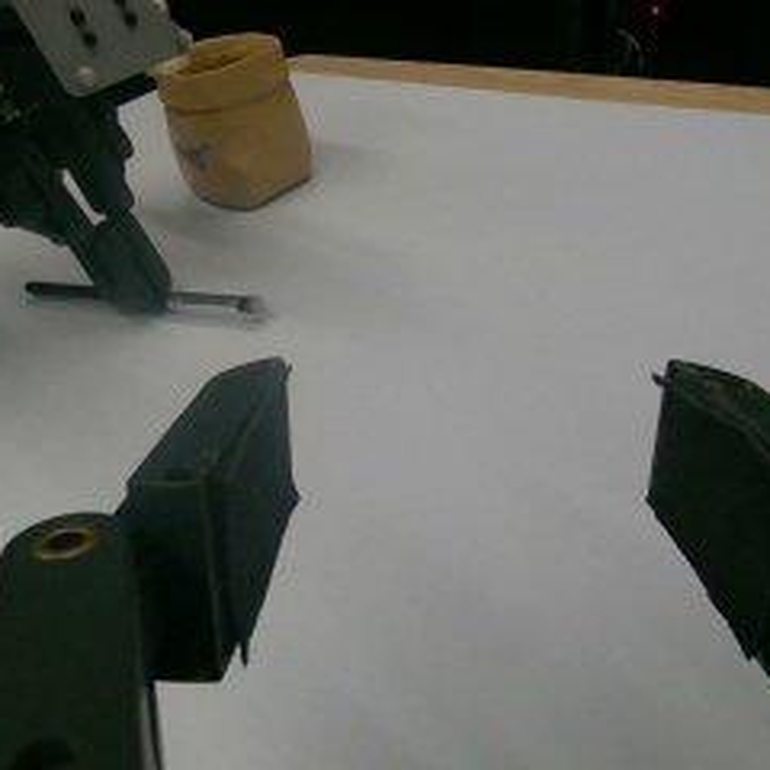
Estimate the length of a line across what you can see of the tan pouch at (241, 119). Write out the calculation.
True span ≈ 7.3 cm
Edge pixels: (170, 140), (297, 104)
Apparent span = √((297 − 170)² + (140 − 104)²) = 132 px
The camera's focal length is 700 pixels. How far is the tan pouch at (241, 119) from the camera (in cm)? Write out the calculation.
Depth = focal length × true span ÷ apparent span = 700 × 7.3 ÷ 132 = 38.7 cm
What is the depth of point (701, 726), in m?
0.150
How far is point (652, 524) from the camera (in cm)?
19.2
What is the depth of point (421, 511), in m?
0.210
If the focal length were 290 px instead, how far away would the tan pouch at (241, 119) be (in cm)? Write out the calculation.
Depth = focal length × true span ÷ apparent span = 290 × 7.3 ÷ 132 = 16.0 cm
